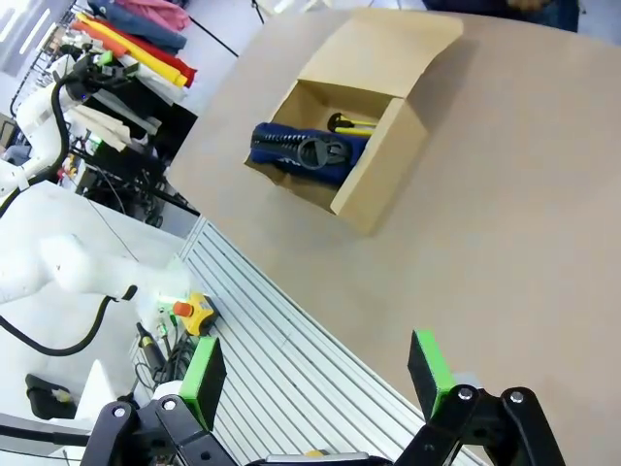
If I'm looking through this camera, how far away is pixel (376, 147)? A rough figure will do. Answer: 431 mm
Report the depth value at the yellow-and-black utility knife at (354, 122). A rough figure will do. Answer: 578 mm
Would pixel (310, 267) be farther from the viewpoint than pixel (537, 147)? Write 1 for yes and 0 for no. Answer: 1
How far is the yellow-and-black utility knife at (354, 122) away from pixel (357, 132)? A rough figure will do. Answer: 25 mm
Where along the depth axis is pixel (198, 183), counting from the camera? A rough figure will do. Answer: 830 mm
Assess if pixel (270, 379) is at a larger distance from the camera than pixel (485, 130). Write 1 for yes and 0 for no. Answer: 1
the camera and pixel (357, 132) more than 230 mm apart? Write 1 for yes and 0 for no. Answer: 1
